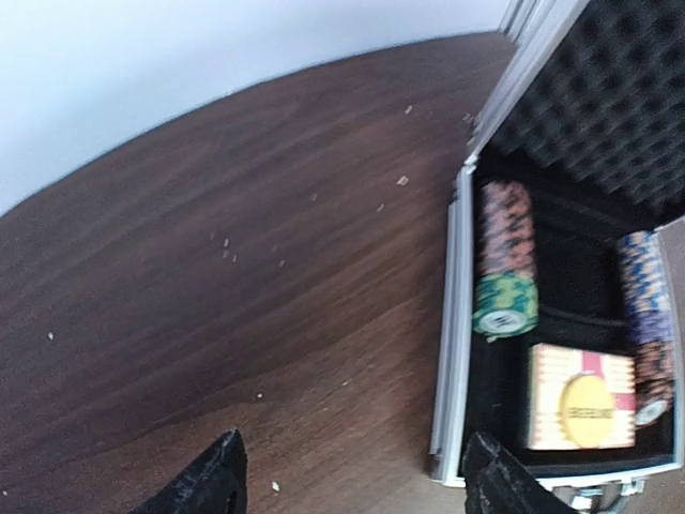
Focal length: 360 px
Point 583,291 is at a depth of 24 centimeters.
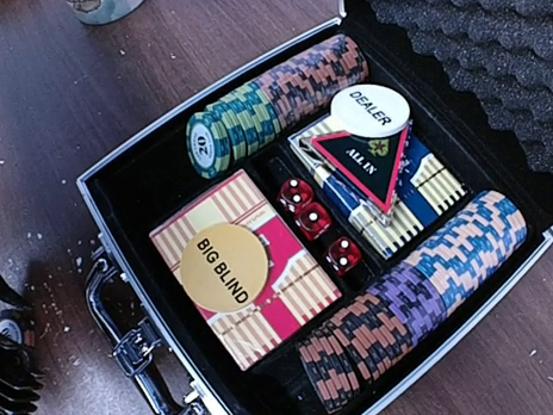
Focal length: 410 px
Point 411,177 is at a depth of 22 centimeters.
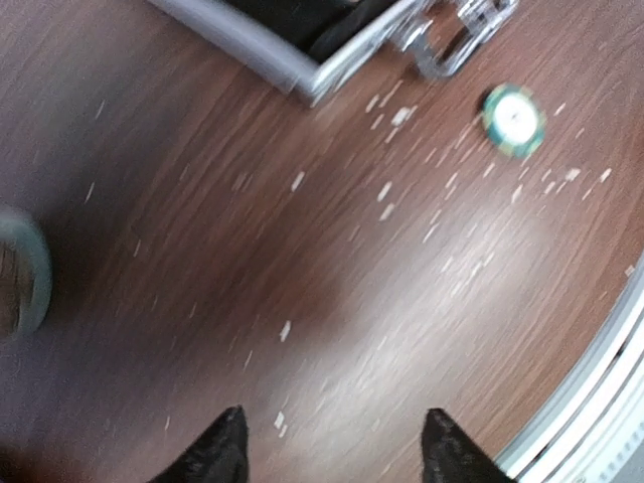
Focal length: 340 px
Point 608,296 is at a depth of 17 centimeters.
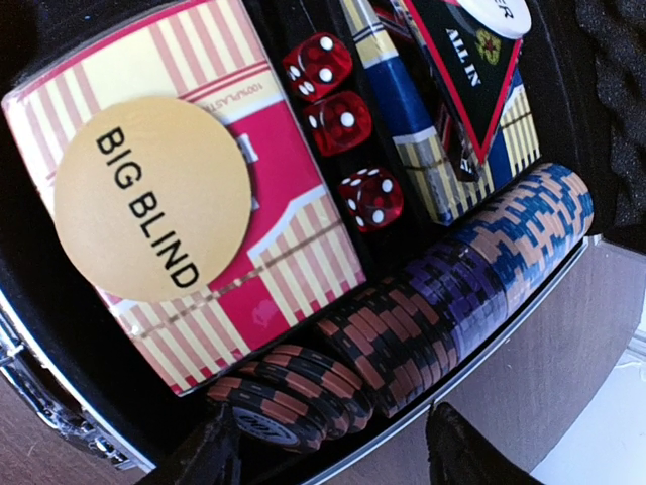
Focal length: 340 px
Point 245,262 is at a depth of 8 centimeters.
